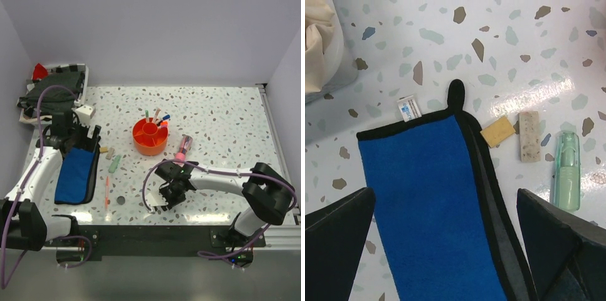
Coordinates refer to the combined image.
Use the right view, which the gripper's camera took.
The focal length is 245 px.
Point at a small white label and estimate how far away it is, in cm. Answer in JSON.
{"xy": [406, 108], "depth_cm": 27.8}
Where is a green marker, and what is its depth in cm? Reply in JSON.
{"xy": [566, 172], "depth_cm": 25.8}
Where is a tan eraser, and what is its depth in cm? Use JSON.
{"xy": [499, 131], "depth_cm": 26.3}
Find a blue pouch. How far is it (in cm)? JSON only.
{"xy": [419, 200], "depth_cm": 28.0}
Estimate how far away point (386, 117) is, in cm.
29.1
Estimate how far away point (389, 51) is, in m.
0.287
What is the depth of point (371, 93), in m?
0.292
